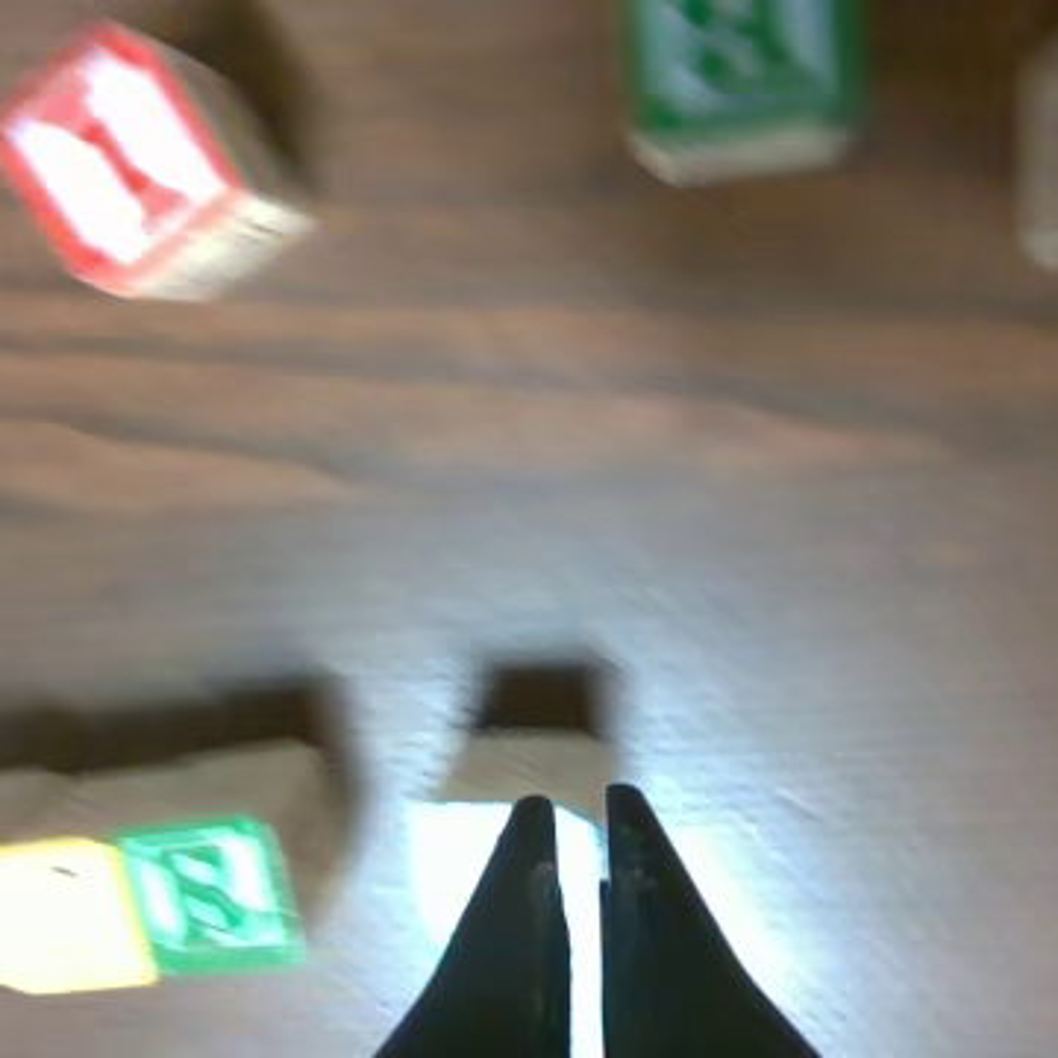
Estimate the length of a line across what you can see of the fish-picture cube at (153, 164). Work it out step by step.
True size ≈ 3.9 cm
Endpoints: (49, 235), (244, 104)
Size in pixels = √((244 - 49)² + (235 - 104)²) = 235 px
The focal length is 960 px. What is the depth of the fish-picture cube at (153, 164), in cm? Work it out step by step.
Depth = focal length · true size / size in pixels = 960 · 3.9 / 235 = 15.9 cm
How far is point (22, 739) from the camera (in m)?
0.205
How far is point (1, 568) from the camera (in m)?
0.198
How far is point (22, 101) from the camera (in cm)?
17.8
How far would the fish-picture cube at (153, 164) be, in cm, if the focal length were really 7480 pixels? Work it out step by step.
Depth = focal length · true size / size in pixels = 7480 · 3.9 / 235 = 124.1 cm
